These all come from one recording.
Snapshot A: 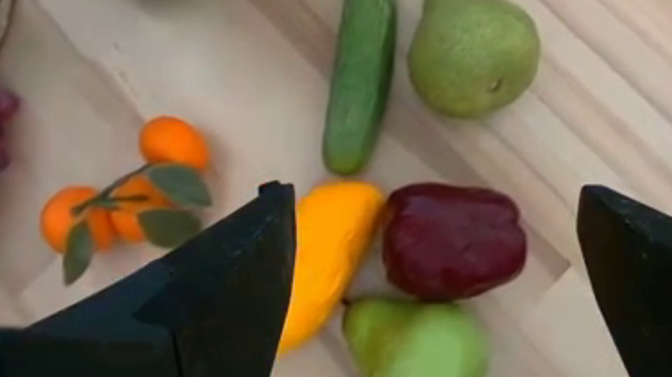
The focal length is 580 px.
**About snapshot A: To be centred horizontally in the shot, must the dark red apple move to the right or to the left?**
Left

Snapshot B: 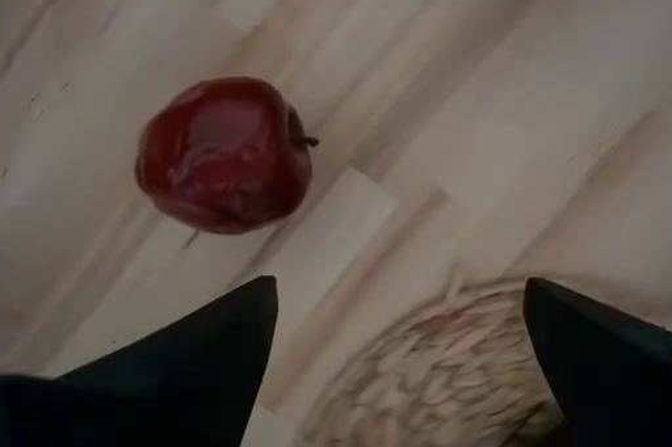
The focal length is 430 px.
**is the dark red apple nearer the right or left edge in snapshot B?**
Left

